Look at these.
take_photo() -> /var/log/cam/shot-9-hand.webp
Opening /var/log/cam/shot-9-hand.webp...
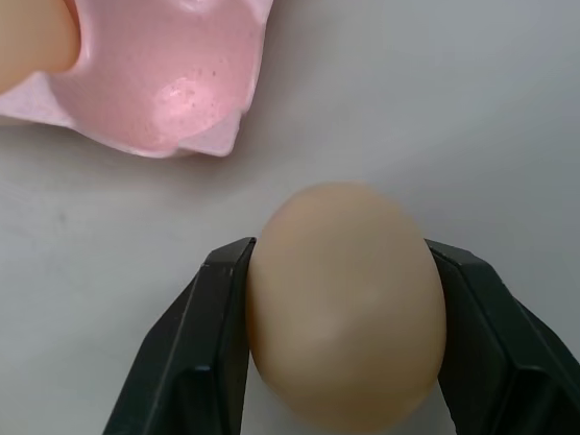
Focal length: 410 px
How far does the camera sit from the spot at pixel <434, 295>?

75 millimetres

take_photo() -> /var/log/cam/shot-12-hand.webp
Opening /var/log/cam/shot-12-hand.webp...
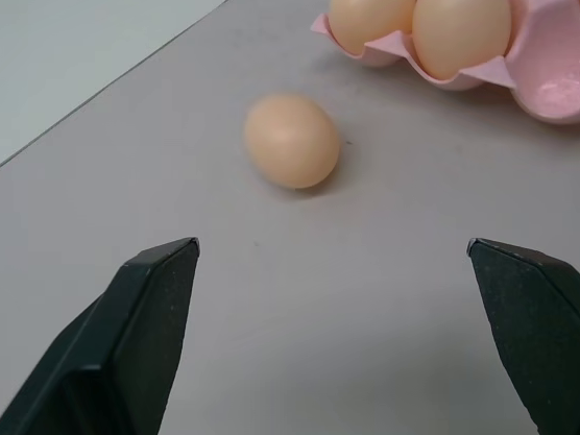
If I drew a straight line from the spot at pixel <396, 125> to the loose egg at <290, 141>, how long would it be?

54 millimetres

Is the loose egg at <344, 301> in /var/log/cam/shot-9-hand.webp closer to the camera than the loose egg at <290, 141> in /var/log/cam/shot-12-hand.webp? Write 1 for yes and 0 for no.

1

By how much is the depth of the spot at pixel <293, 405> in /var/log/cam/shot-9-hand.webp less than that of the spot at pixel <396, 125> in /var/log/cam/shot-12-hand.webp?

117 millimetres

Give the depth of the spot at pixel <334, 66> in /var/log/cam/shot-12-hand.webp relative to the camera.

220 millimetres

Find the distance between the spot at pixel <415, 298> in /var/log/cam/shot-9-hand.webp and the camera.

72 millimetres

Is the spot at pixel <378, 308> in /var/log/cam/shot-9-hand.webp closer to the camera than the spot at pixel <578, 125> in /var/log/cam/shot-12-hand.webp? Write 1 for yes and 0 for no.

1

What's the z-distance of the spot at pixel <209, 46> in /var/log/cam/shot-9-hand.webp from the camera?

113 millimetres

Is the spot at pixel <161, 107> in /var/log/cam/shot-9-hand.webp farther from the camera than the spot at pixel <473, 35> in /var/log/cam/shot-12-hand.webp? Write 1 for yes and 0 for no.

0

